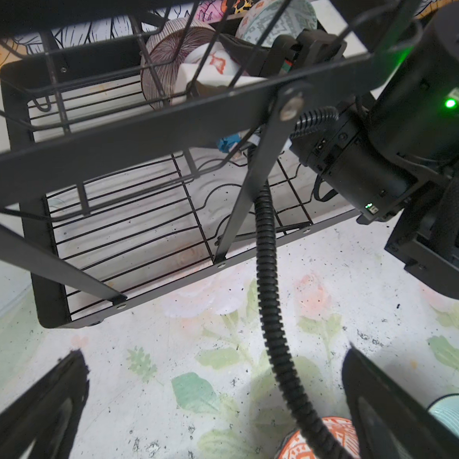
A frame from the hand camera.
does the dish rack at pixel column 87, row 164 fall within 100 mm of gripper tips
[A] Yes
[B] No
=> [A]
